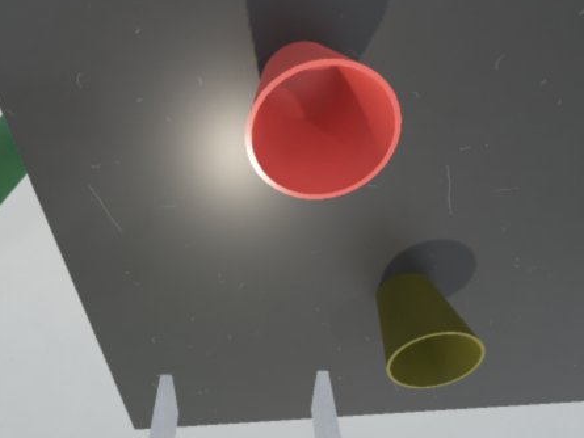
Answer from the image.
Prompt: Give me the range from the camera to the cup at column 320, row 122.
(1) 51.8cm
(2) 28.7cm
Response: (2)

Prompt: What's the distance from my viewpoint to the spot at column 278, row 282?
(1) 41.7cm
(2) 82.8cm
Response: (1)

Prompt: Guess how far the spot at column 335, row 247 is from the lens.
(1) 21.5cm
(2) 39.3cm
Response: (2)

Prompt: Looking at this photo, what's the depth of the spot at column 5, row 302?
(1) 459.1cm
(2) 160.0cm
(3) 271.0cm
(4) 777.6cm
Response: (2)

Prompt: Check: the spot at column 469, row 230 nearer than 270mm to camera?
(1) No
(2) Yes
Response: (1)

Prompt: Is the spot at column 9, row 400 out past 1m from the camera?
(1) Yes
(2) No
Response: (1)

